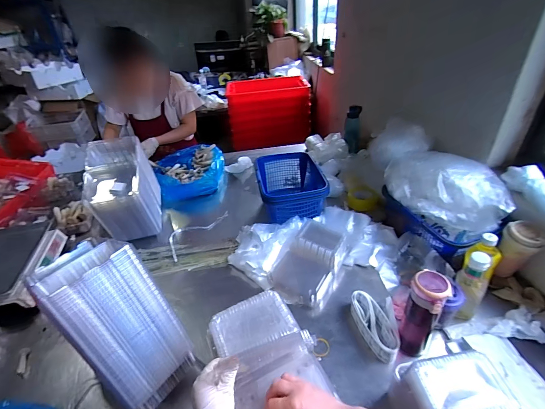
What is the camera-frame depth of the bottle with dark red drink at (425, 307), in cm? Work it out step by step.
Edges: (439, 272), (401, 350)
True size across the line of sight ≈ 19.7 cm
Size in the image = √((439 - 401)² + (350 - 272)²) = 87 px
Focal length ≈ 290 px
Depth = focal length · true size / size in the image = 290 · 19.7 / 87 = 65.7 cm
